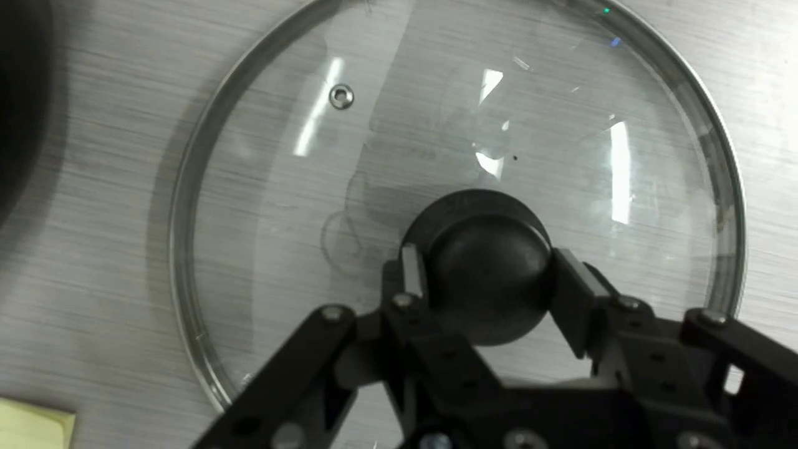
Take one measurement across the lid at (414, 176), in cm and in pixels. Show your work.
Actual size ≈ 24.8 cm
Endpoints: (171, 222), (721, 120)
Apparent size = √((721 − 171)² + (222 − 120)²) = 559 px
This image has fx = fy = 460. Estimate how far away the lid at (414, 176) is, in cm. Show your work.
Depth = focal length × actual size / apparent size = 460 × 24.8 / 559 = 20.4 cm
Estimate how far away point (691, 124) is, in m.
0.21
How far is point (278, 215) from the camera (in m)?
0.21
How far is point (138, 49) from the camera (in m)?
0.20
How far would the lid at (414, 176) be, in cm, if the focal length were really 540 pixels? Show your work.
Depth = focal length × actual size / apparent size = 540 × 24.8 / 559 = 24.0 cm
